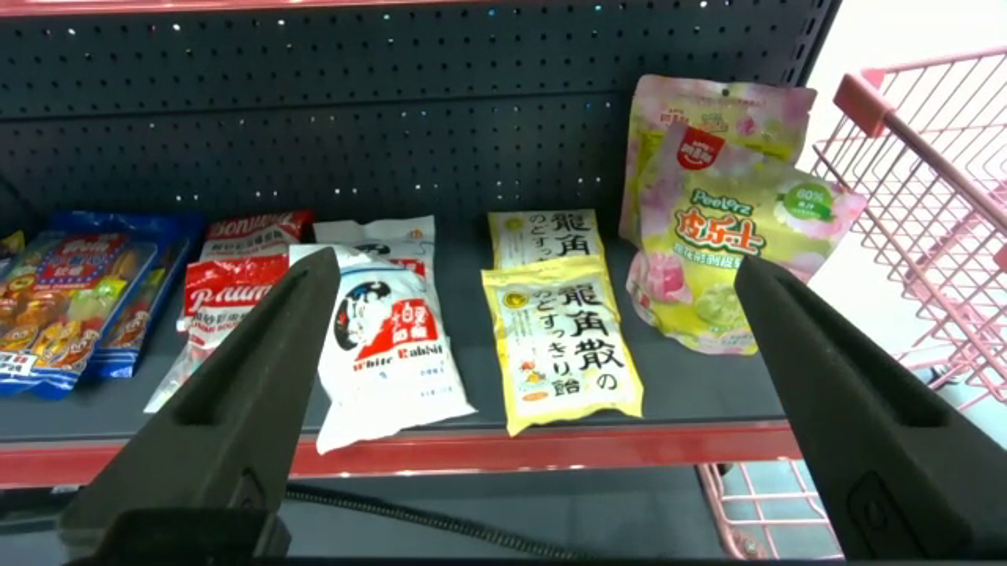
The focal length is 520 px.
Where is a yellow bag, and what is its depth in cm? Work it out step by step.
Pixel: (568, 368)
Edge pixels: (499, 353), (620, 333)
Apparent span = sqrt((620 - 499)^2 + (353 - 333)^2) = 123 px
Physical span ≈ 10.4 cm
Distance = focal length * physical span / apparent span = 520 * 10.4 / 123 = 44.0 cm
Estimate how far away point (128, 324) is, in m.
0.45
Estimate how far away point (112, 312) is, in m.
0.45
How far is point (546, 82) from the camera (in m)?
0.45
